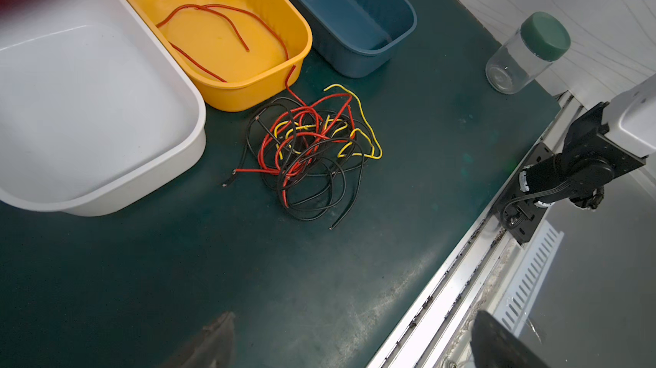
Q: If the camera pans steadily, which direction, left or right, keeps the jar in view the longest? Format: JSON
A: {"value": "right"}
Q: Is the white tray seen at (96, 107) closer to the left or right edge of the photo? Format: JSON
A: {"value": "left"}
